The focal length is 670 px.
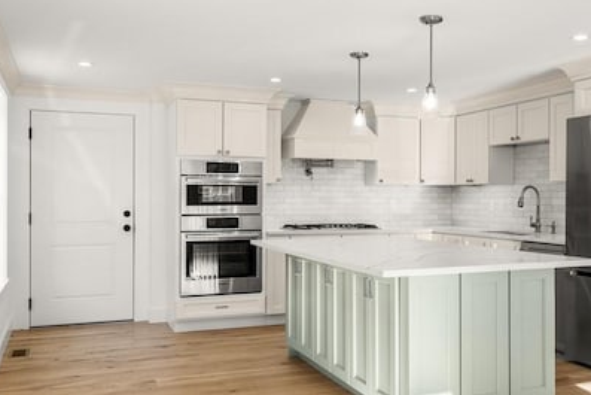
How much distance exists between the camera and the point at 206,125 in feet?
21.4

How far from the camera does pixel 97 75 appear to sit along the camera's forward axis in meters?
6.10

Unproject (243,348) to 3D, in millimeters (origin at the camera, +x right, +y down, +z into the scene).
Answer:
(-433, 1277, 5792)

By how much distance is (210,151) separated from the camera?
258 inches

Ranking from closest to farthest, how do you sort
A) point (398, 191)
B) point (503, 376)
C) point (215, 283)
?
point (503, 376), point (215, 283), point (398, 191)

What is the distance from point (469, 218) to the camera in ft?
24.8

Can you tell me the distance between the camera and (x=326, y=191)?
295 inches

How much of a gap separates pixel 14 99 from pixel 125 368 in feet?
10.0

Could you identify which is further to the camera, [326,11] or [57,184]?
[57,184]

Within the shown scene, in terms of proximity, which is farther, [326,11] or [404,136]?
[404,136]

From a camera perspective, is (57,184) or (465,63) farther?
(57,184)

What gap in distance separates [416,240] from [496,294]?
1.38 meters

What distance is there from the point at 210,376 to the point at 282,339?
51.9 inches

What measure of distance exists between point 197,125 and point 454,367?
150 inches

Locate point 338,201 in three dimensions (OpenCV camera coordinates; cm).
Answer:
(49, 5, 752)

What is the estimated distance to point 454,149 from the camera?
288 inches

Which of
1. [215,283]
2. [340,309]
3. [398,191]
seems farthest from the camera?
[398,191]

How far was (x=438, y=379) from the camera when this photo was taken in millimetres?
3493

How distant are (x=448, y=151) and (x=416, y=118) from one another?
1.72 feet

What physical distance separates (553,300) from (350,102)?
13.0 feet

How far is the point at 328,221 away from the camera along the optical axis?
746 cm

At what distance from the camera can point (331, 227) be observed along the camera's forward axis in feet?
23.4

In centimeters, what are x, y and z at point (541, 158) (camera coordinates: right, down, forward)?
(239, -38, 631)
